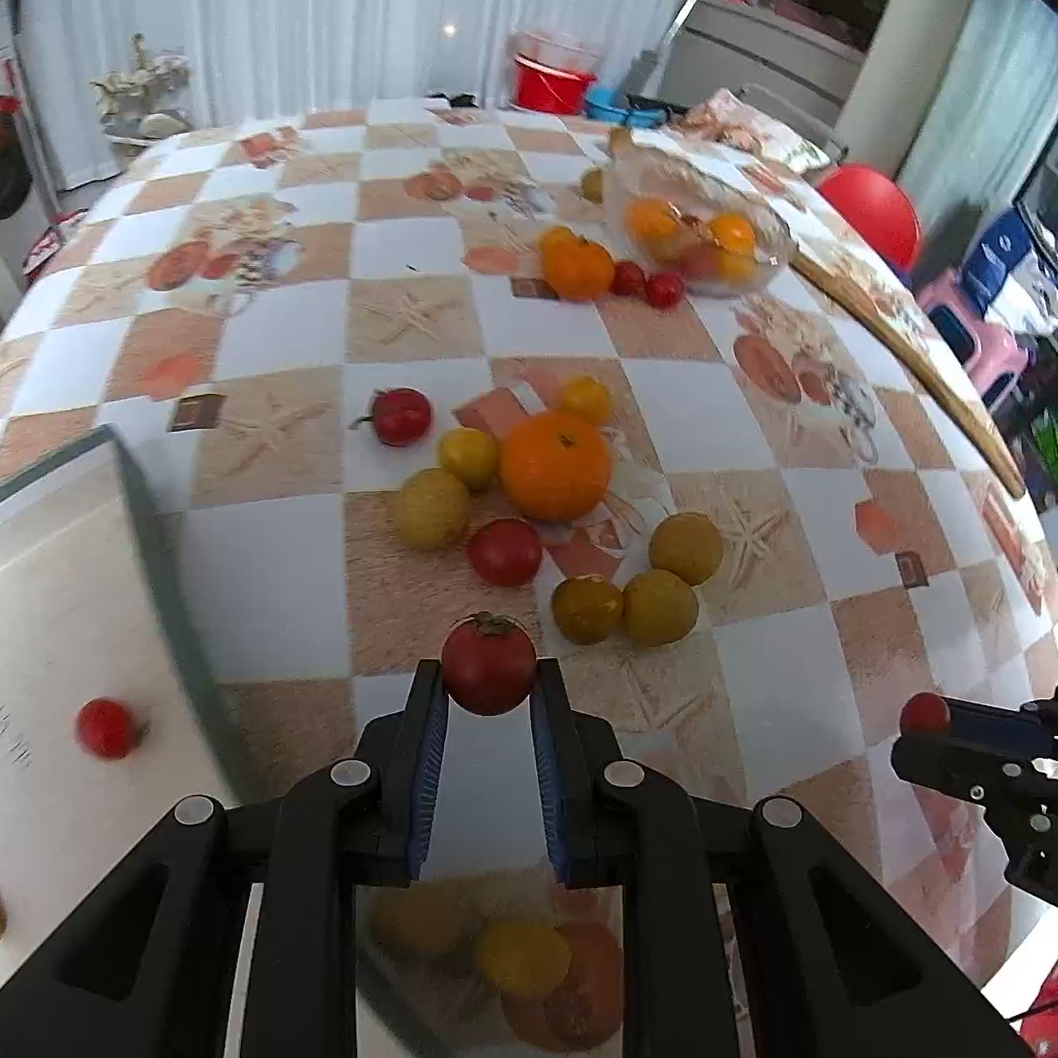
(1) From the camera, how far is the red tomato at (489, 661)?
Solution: 10.7 cm
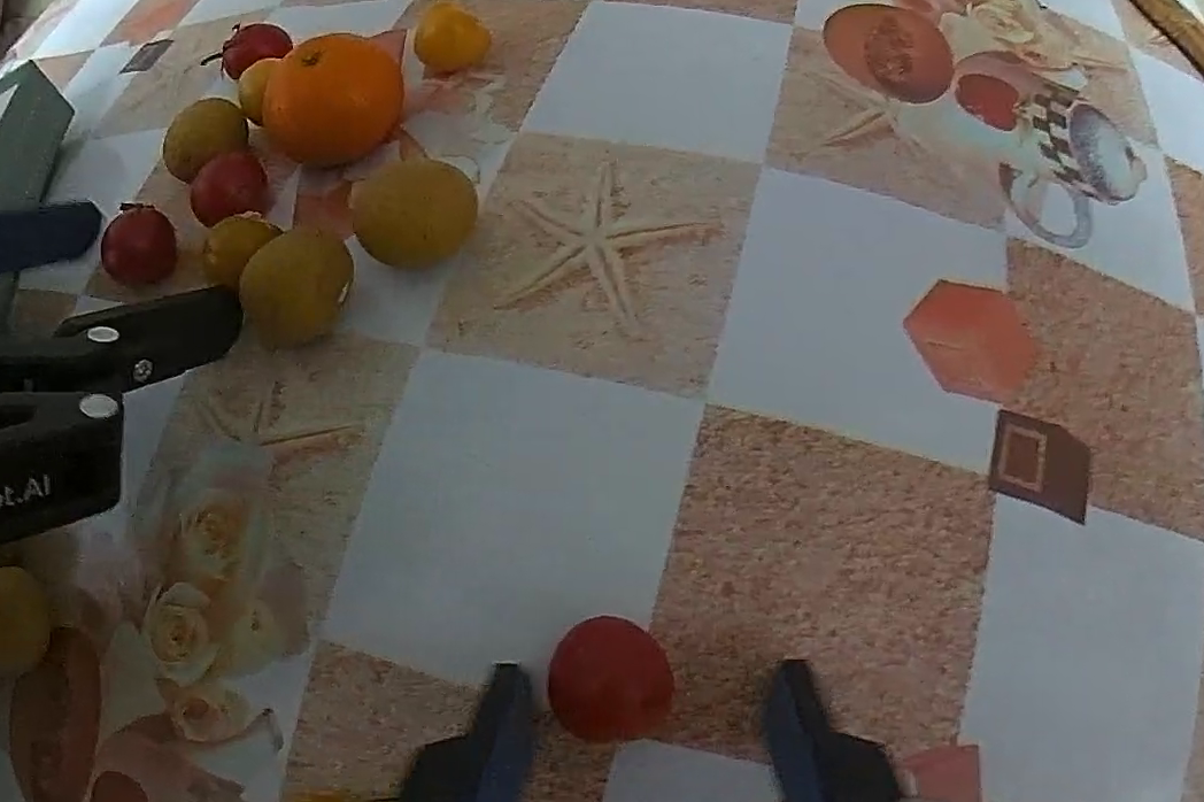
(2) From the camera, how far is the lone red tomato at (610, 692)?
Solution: 11.1 cm
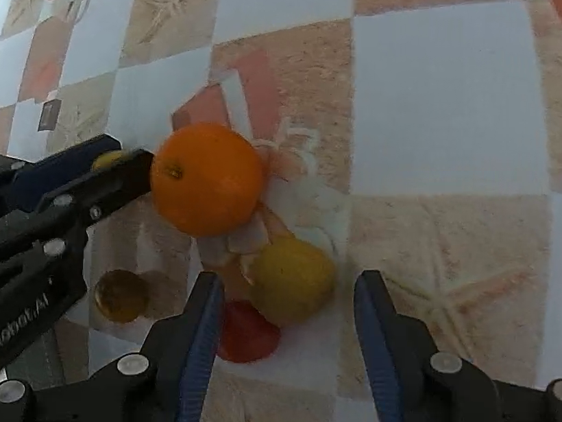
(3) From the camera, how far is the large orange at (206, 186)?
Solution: 13.1 cm
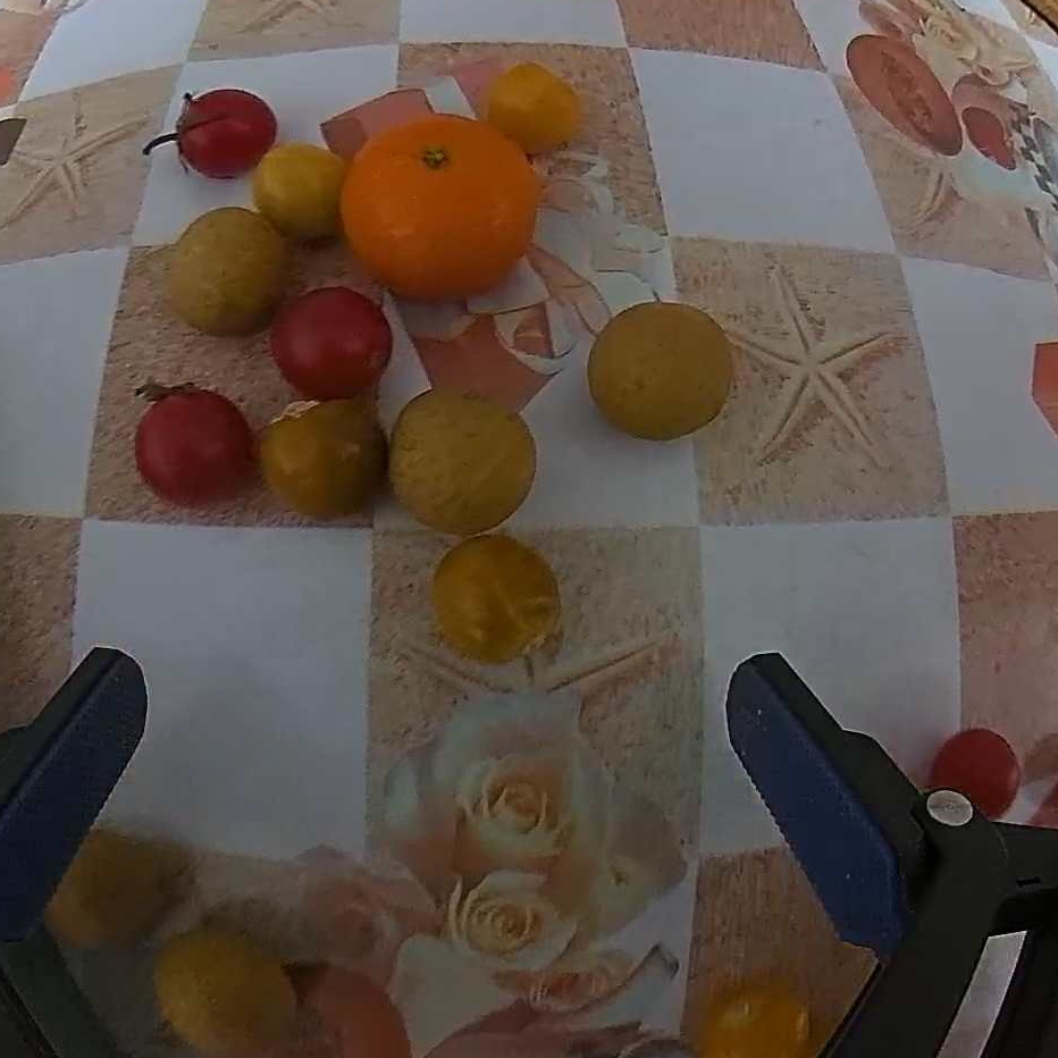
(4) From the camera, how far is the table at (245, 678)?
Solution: 12.5 cm
